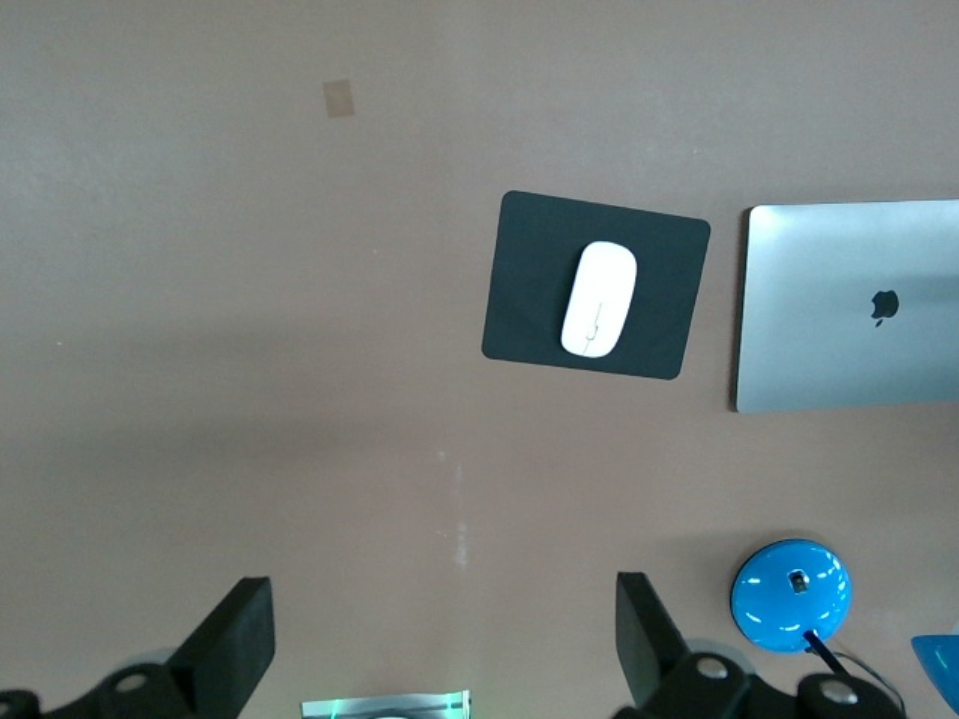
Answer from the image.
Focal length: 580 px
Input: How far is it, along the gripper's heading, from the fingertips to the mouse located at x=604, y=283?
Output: about 40.0 cm
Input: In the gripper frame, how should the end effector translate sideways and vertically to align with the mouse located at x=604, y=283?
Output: right 12.4 cm, up 10.6 cm
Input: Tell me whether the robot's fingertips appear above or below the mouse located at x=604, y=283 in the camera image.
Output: below
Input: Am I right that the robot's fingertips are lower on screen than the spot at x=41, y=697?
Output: no
